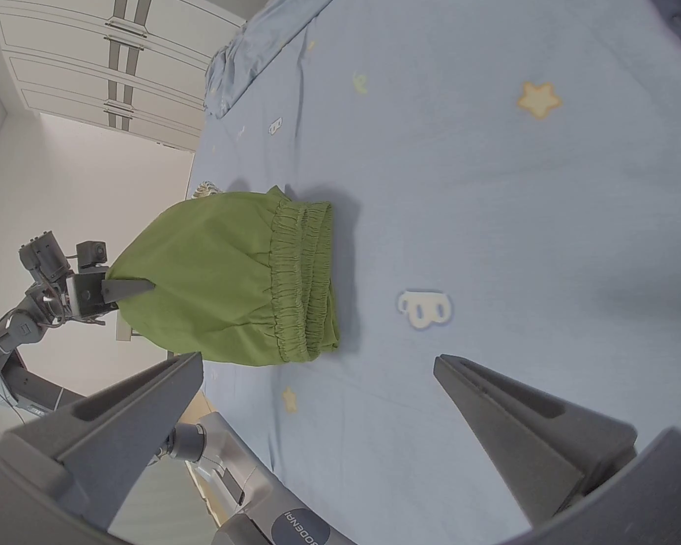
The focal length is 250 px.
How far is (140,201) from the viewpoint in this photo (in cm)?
217.5

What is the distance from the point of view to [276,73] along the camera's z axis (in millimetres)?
494

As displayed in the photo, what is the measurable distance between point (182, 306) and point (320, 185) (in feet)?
0.76

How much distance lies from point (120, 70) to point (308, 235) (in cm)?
185.0

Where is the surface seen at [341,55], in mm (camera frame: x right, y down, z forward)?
(10, -344, 321)

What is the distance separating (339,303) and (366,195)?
0.408 feet

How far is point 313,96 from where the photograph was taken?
0.36m

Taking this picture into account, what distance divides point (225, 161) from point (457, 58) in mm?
676

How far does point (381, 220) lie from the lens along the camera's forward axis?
25.7 centimetres

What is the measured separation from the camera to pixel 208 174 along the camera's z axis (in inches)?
31.88

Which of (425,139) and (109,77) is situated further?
(109,77)

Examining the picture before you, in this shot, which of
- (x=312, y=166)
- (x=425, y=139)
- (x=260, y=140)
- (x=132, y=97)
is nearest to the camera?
(x=425, y=139)

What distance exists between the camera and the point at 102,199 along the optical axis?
1.86 meters

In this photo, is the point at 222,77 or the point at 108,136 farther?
the point at 108,136

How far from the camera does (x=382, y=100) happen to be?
262 mm

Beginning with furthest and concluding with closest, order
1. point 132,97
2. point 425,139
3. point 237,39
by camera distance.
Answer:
point 132,97
point 237,39
point 425,139

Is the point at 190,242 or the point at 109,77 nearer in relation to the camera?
the point at 190,242

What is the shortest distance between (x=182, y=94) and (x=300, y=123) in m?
1.60

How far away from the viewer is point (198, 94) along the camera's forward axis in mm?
1270

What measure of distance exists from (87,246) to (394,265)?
0.37 metres

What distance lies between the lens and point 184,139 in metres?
1.82

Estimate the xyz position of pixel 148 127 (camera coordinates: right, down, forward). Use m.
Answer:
(-1.600, -1.180, 1.548)

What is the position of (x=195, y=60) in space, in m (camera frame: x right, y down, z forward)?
(-0.796, -1.169, 0.981)
